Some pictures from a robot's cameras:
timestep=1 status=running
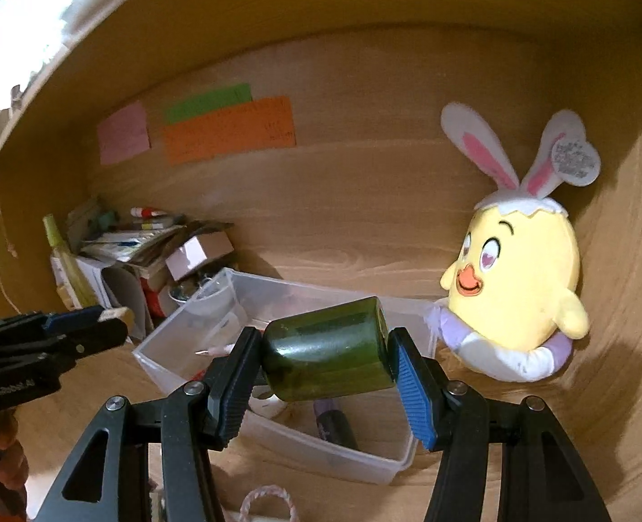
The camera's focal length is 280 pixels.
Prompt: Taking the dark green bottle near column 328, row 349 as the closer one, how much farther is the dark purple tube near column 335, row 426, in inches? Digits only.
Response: 3.7

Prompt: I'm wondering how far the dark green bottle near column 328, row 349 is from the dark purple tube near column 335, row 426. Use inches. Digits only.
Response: 5.4

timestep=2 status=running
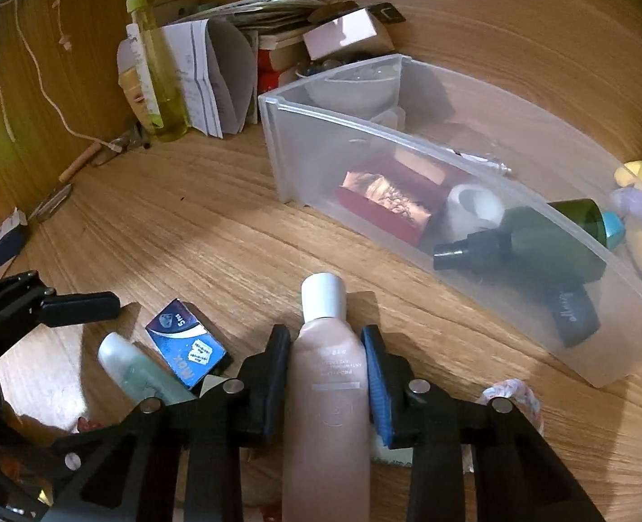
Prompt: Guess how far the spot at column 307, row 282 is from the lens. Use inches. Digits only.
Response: 5.1

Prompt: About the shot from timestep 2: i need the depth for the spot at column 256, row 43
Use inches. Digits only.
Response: 8.1

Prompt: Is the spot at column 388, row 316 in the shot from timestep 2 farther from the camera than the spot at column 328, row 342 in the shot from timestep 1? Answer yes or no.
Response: yes

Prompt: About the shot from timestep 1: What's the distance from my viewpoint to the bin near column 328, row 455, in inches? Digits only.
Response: 6.1

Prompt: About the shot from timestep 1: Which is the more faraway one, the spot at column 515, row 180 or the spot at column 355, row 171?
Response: spot at column 355, row 171

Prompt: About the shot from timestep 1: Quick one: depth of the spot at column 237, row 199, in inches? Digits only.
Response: 14.5

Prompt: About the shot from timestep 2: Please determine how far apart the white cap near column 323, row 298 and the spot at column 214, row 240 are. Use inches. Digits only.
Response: 3.6

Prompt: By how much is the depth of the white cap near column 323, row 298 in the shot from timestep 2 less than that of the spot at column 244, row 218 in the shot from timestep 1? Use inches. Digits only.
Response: 10.1

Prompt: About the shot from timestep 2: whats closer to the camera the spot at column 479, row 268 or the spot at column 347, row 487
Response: spot at column 347, row 487

